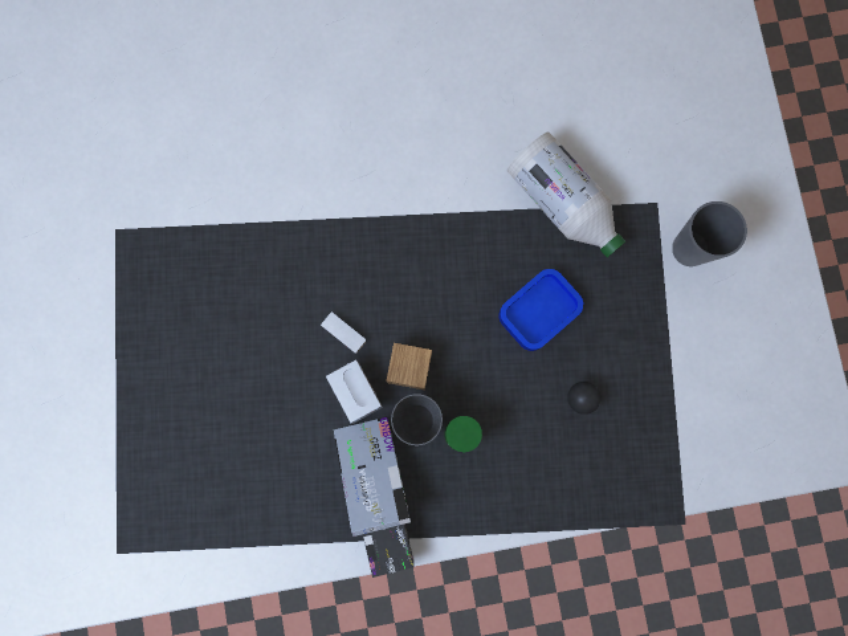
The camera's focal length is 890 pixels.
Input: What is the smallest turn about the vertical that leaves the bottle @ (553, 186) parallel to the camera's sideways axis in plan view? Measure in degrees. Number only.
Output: 49
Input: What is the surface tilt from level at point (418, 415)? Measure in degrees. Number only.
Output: 0
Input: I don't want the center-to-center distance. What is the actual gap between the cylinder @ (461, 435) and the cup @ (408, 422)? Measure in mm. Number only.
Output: 7
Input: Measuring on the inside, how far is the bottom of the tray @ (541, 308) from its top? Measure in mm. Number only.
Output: 17
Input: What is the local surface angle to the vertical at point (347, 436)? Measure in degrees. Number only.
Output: 63
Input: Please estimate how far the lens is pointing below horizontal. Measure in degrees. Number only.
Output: 82
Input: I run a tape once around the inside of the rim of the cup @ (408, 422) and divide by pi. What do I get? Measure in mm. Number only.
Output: 55
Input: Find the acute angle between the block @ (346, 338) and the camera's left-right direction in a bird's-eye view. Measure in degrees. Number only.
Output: 39
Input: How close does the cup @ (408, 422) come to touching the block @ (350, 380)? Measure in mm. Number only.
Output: 19
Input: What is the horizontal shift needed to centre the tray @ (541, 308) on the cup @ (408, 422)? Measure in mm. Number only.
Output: 204
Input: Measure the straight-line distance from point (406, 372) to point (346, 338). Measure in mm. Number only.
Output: 93
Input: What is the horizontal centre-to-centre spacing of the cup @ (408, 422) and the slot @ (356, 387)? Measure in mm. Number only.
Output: 82
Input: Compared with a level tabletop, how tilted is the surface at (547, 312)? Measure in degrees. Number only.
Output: 0
